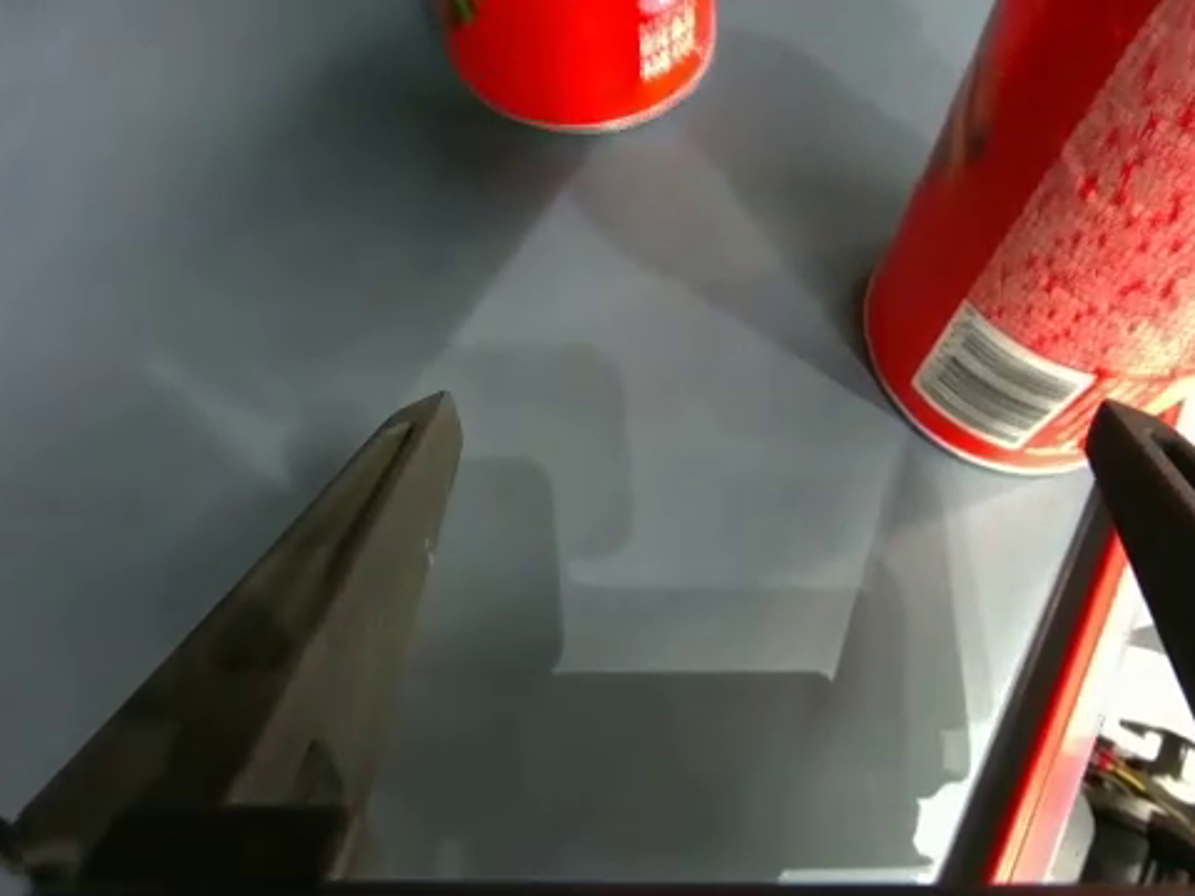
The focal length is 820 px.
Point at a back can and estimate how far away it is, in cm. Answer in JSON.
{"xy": [576, 58], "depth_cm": 17.5}
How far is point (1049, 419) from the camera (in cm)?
15.3
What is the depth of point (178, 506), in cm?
16.4
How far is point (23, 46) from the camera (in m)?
0.198
